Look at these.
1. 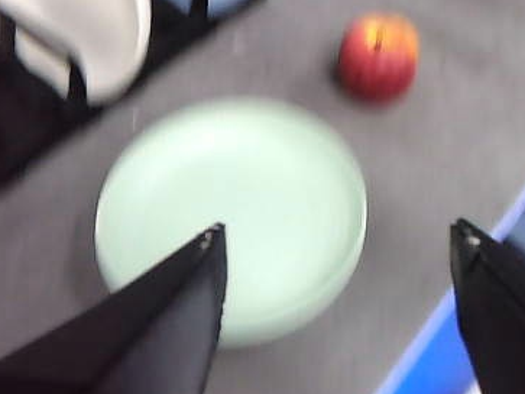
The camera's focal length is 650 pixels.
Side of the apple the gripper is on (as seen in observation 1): left
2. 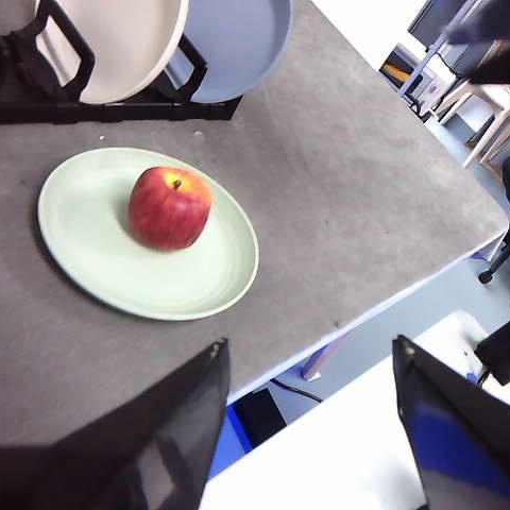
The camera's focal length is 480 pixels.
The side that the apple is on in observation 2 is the left.
